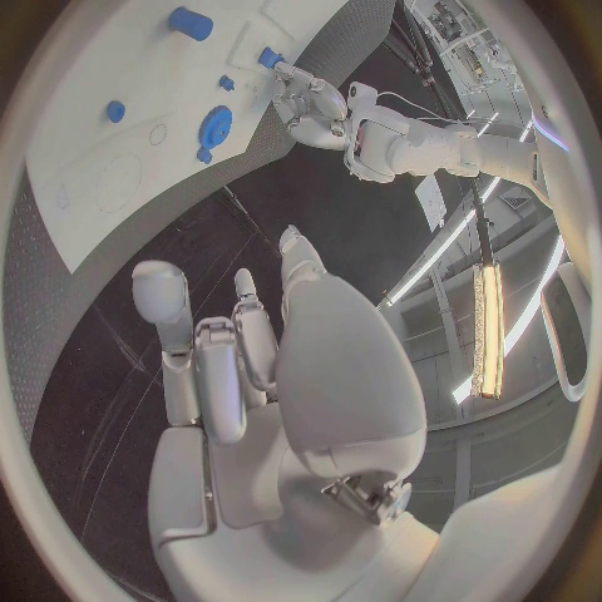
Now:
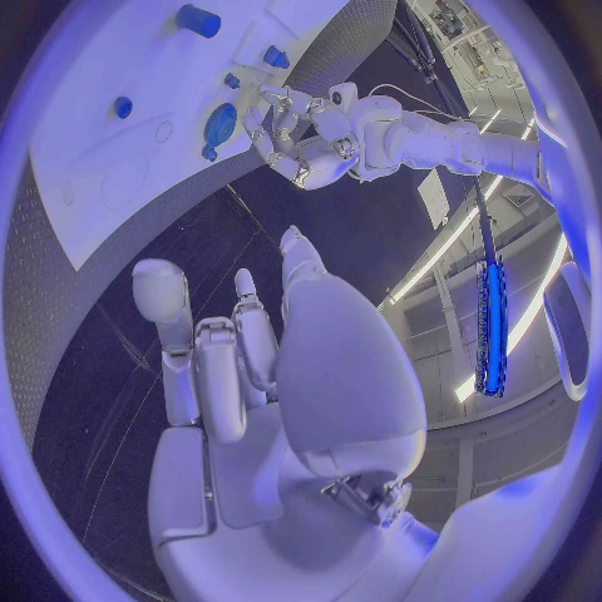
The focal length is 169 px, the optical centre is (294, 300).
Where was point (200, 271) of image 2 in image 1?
[196, 272]
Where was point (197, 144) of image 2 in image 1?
[191, 147]
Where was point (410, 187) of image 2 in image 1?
[408, 190]
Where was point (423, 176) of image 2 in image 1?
[421, 179]
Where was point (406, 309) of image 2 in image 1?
[404, 311]
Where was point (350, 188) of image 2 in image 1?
[348, 189]
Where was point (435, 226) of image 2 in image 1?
[433, 228]
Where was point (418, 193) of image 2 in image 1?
[415, 196]
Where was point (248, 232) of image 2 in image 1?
[246, 234]
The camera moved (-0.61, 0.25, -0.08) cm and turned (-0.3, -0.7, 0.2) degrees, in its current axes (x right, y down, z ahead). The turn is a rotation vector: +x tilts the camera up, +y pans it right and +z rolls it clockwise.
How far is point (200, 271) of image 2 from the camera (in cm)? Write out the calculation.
Match in image 1: (196, 272)
Lens distortion: too large to triangulate
Depth by eye ~ 74.5 cm
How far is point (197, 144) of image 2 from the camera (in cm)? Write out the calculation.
Match in image 1: (191, 147)
Lens distortion: too large to triangulate
Depth by eye ~ 19.0 cm
